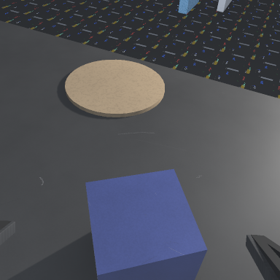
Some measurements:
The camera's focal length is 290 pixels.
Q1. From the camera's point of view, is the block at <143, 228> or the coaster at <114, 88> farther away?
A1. the coaster

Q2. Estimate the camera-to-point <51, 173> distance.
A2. 21.5 centimeters

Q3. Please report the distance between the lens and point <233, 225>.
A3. 18.9 centimeters

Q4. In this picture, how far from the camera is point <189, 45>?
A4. 227.3 centimeters

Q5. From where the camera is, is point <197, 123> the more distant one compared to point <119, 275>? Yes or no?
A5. yes

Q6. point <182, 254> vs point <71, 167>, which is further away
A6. point <71, 167>

